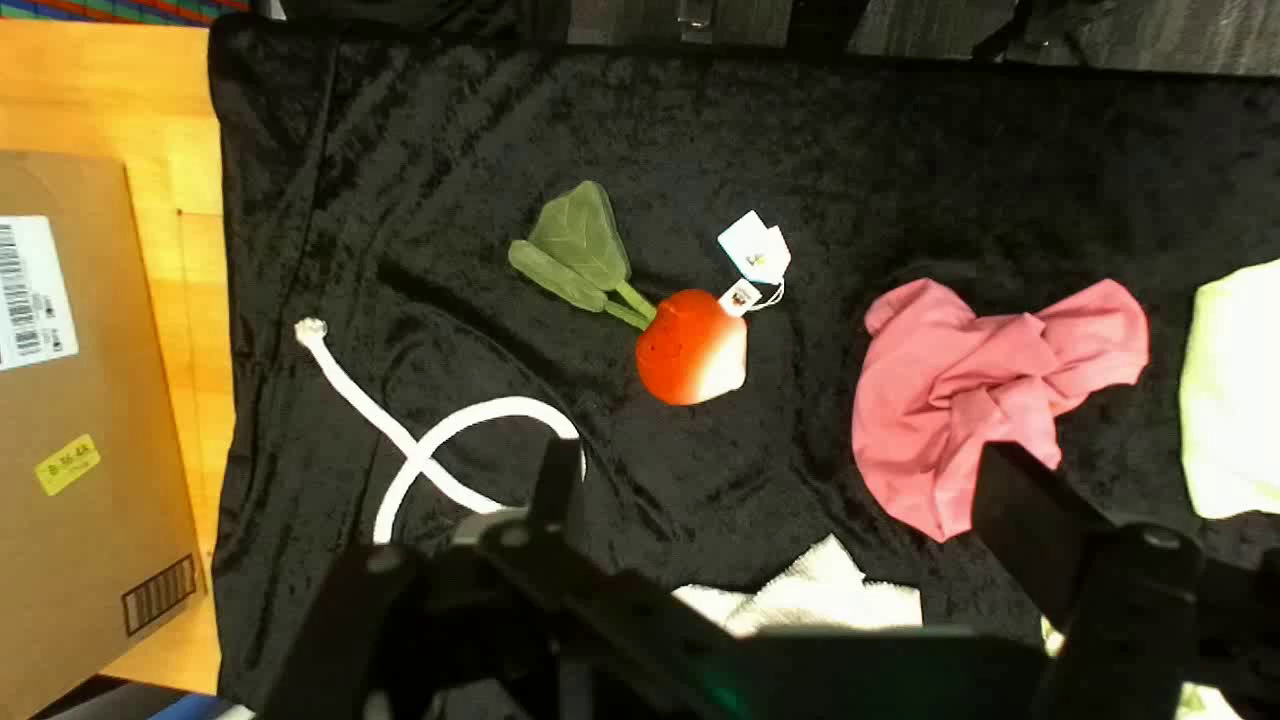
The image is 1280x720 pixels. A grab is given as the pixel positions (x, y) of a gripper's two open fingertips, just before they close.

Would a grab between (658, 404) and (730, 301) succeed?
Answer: Yes

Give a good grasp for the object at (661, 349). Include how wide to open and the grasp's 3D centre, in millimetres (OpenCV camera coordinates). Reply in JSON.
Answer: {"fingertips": [[641, 319], [752, 382]], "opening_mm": 90, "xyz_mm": [37, -9, 516]}

